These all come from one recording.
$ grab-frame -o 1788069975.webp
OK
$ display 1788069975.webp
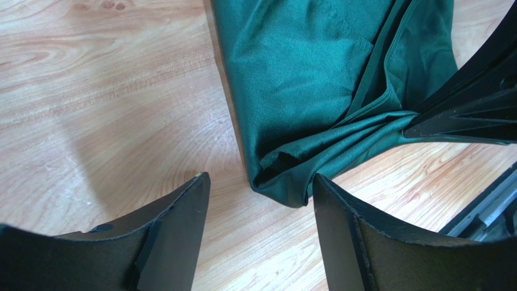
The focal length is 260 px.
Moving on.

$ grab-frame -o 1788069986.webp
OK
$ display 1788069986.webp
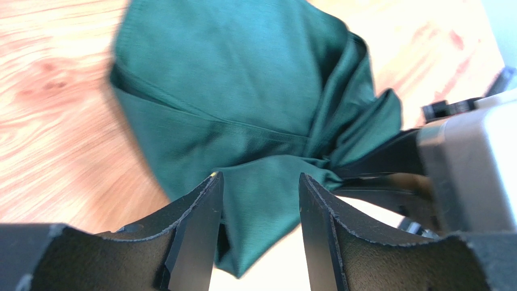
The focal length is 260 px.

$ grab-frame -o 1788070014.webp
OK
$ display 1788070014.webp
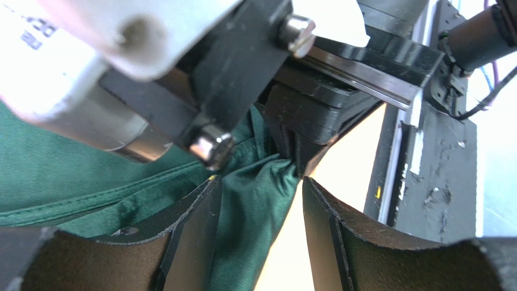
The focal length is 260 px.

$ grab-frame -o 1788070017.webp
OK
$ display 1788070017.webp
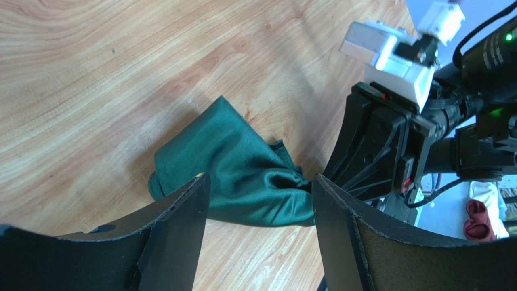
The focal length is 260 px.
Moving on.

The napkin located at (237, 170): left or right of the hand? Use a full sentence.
In this image, the napkin located at (237, 170) sits on the gripper's left.
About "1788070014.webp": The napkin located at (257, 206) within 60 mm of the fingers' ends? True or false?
true
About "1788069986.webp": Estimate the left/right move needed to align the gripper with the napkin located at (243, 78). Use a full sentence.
To line the gripper up with the napkin located at (243, 78), it needs to move 16 mm left.
